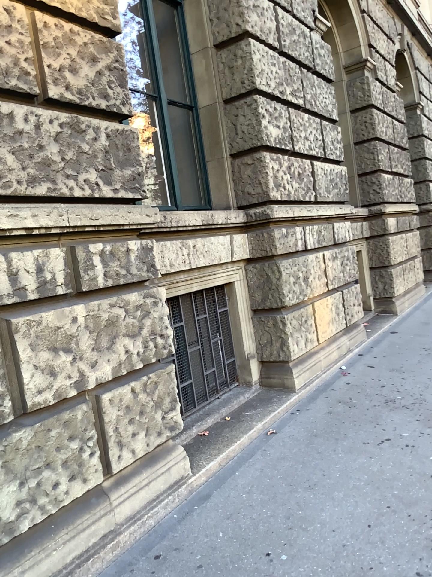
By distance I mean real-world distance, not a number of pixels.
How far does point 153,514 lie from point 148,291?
1.30 meters

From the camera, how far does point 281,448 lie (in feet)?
11.5

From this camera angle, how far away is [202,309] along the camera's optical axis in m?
4.22

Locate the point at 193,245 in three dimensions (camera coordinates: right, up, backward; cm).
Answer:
(-18, 30, -392)

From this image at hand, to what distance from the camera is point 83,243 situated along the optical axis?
101 inches

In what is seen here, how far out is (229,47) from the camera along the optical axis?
4473 mm

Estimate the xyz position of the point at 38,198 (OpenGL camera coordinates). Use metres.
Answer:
(-0.87, 0.41, -2.35)

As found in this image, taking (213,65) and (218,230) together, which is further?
(213,65)

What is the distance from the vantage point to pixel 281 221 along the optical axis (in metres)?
4.73

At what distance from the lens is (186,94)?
4625mm

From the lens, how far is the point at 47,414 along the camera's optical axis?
2.29m

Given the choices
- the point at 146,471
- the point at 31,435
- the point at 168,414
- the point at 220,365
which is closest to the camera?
the point at 31,435

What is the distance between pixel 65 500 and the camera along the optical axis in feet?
7.80

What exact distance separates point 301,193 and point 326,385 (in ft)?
6.46

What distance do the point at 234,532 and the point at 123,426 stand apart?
0.83 m

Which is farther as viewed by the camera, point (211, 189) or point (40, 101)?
point (211, 189)

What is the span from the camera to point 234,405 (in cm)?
418

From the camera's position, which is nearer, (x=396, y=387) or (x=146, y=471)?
(x=146, y=471)

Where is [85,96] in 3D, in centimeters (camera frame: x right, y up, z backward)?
(-73, 104, -269)

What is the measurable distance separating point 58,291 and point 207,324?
6.66 feet

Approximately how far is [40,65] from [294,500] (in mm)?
2798

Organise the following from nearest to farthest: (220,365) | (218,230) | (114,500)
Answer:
(114,500) → (218,230) → (220,365)

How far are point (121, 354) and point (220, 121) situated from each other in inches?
107
